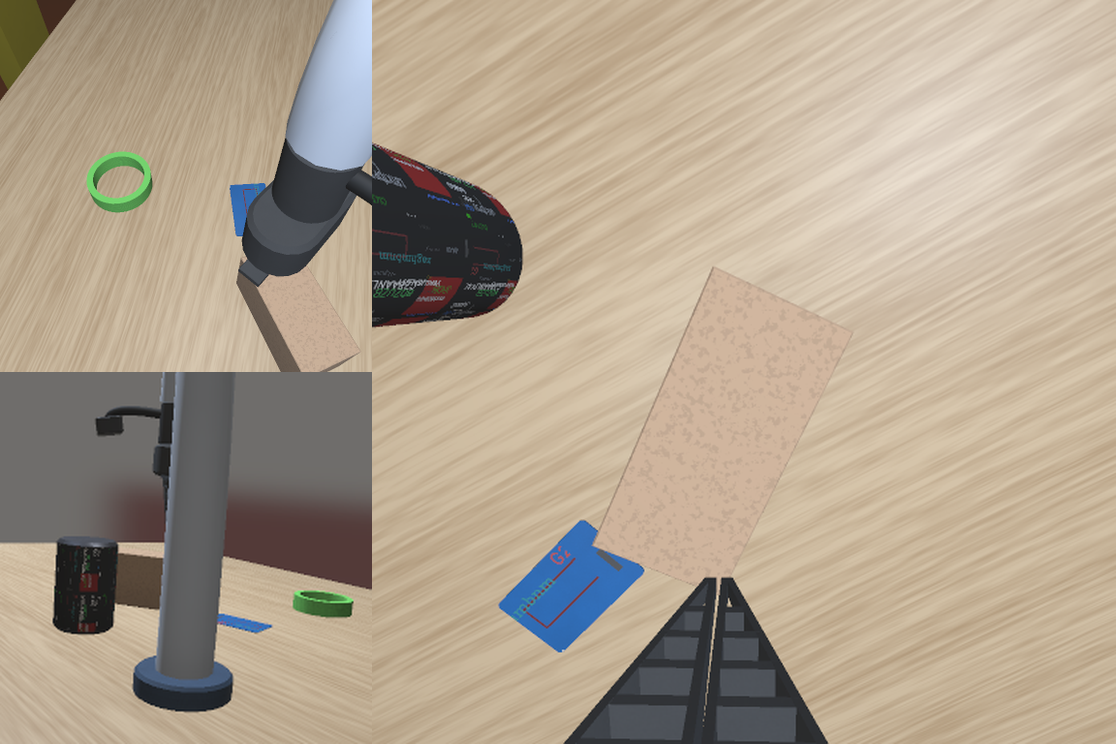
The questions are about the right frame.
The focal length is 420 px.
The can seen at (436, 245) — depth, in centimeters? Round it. 17 cm
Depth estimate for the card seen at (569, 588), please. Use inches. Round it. 11 in
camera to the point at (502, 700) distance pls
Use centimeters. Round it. 29 cm
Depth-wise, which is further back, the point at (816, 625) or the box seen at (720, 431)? the point at (816, 625)
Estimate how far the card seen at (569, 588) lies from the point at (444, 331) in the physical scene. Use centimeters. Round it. 18 cm
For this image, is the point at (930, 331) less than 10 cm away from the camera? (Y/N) N
